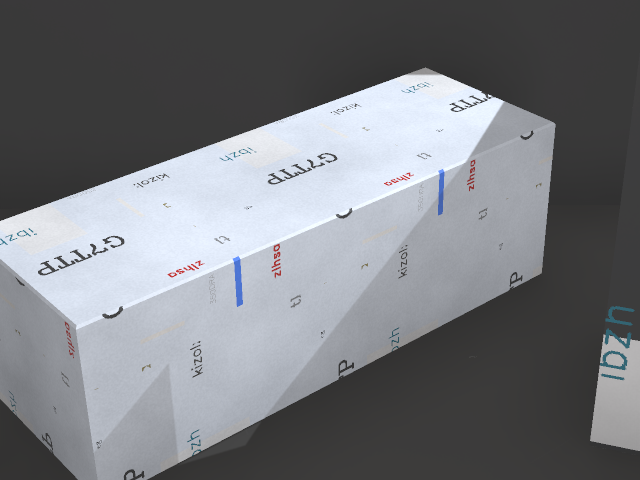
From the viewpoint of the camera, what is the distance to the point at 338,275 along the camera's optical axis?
41.7 centimetres

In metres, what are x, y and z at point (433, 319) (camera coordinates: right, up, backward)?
(0.043, -0.030, -0.462)

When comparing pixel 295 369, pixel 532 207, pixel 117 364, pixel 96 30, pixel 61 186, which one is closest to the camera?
pixel 117 364

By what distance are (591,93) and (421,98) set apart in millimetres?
84

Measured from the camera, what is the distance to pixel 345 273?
0.419 metres

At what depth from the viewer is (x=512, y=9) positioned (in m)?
0.500

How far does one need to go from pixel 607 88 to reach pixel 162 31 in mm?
189

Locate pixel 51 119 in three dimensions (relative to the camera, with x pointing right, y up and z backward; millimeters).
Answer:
(-116, 52, -529)

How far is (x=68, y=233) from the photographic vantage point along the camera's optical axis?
397mm

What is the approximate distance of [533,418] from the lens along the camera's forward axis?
42.0cm

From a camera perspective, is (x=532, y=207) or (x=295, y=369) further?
(x=532, y=207)

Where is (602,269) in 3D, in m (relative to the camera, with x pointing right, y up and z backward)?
(0.116, -0.012, -0.501)

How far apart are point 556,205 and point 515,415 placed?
0.151 metres

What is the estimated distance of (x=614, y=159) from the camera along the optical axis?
53.5cm

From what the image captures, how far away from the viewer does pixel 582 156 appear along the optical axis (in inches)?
21.04

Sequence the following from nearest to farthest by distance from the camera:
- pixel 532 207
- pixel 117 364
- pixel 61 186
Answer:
pixel 117 364 → pixel 532 207 → pixel 61 186

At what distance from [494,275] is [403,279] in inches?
2.06

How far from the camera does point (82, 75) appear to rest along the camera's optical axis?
1.699ft

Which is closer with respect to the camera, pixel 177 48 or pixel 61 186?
pixel 177 48

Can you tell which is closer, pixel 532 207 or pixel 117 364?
pixel 117 364

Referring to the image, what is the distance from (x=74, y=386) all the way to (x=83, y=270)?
3.6cm

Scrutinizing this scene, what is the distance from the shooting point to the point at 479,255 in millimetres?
465

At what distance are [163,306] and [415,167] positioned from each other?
11.2 cm
